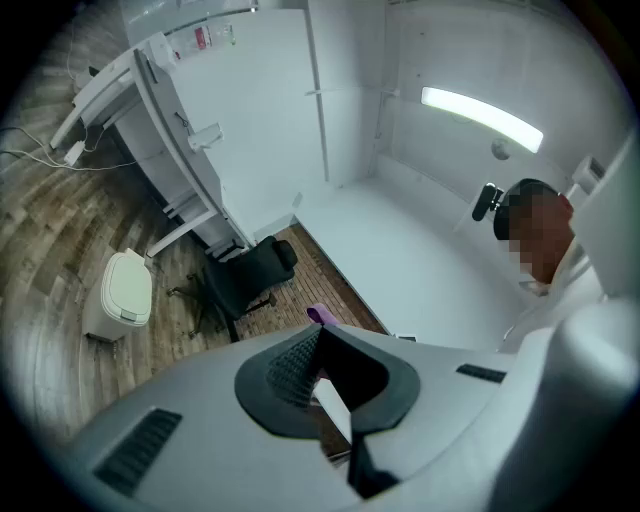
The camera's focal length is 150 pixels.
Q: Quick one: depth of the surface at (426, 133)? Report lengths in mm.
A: Looks like 1413 millimetres.
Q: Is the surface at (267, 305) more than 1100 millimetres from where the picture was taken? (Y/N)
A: Y
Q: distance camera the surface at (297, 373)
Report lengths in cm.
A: Somewhere near 7.4 centimetres.
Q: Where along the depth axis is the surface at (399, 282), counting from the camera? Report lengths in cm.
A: Depth: 139.9 centimetres.
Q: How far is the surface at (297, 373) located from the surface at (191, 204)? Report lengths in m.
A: The distance is about 2.026 metres.
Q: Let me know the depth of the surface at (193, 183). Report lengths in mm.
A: Its depth is about 757 millimetres.
